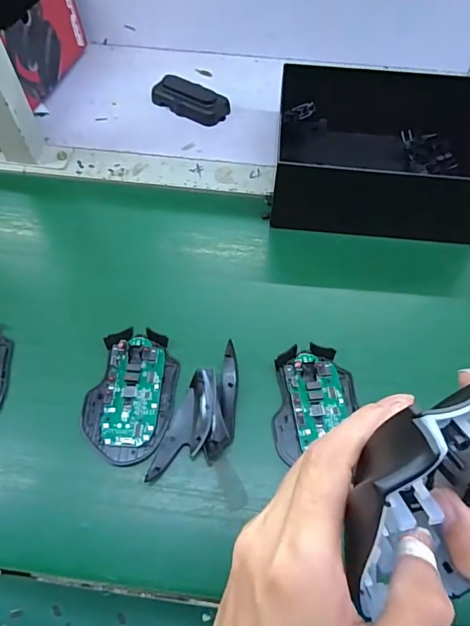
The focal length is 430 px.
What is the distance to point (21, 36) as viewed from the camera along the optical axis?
1.703 ft

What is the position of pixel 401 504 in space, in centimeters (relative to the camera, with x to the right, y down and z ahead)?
(6.4, 7.4, 16.6)

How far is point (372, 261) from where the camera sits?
0.499 m

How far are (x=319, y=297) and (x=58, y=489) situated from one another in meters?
0.288

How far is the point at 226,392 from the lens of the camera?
37.6 centimetres

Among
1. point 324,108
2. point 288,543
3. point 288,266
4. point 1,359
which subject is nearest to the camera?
point 288,543

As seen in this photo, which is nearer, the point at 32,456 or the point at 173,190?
the point at 32,456

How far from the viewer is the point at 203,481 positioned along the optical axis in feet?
1.144

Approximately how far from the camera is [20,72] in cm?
52.2

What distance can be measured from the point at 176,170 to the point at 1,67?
20.3 centimetres

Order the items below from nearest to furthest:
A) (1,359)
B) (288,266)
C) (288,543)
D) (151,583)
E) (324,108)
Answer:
(288,543) < (151,583) < (1,359) < (288,266) < (324,108)

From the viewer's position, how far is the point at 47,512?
33.4 centimetres

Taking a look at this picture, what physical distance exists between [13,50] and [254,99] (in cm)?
30.3

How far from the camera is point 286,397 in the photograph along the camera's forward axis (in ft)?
1.240

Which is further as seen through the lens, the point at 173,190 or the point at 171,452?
the point at 173,190

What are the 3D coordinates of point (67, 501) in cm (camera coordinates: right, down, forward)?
(-13.0, 14.6, 33.6)

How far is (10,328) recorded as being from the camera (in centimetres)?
41.3

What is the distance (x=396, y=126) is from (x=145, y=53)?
0.399 m

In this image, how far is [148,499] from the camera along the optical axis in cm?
33.7

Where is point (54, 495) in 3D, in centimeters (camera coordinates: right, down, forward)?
(-14.2, 14.3, 34.0)

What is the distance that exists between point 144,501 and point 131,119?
47.9 centimetres

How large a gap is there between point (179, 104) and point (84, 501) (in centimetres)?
49.2
